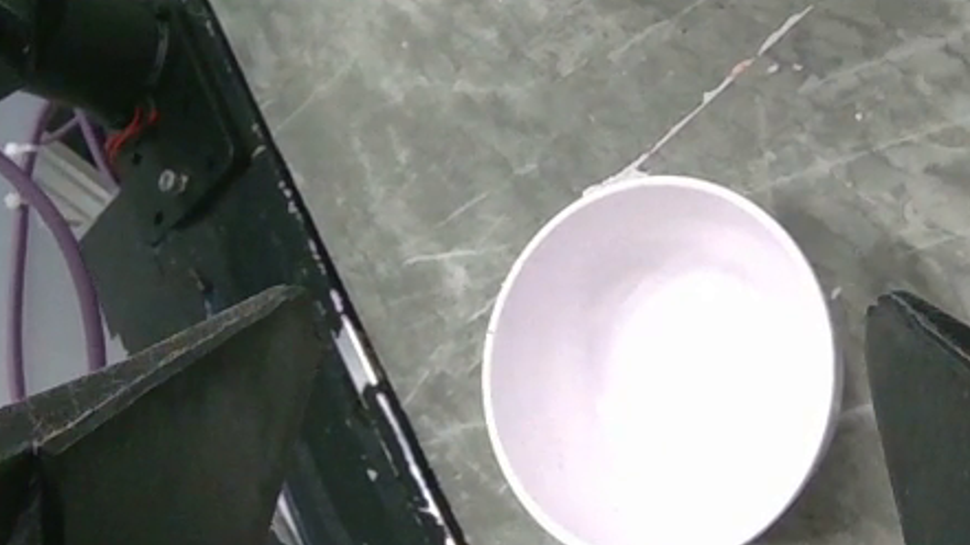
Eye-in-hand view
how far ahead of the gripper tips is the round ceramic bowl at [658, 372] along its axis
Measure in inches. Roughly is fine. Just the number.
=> 3
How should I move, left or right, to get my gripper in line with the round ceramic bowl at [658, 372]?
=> right
